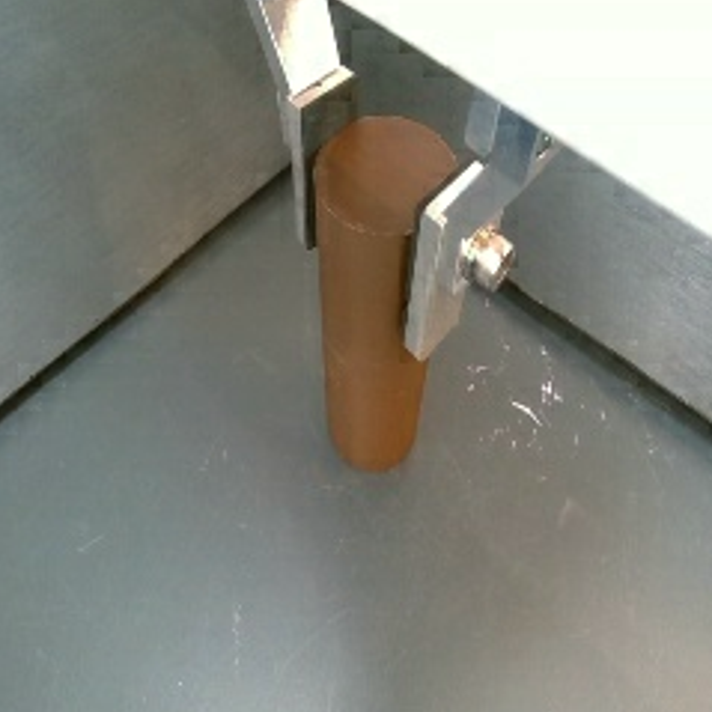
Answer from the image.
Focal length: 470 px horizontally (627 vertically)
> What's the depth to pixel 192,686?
16.0 cm.
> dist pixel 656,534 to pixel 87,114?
29.1 cm.
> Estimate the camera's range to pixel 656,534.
18.7 cm.
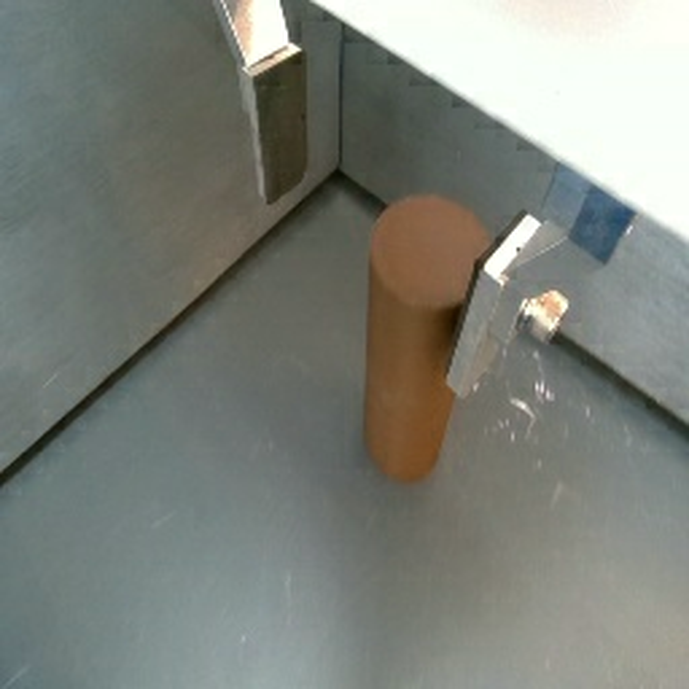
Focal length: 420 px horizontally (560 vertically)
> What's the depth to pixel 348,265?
28.0 cm.
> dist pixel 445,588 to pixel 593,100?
16.6 cm.
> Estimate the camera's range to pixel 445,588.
18.8 cm.
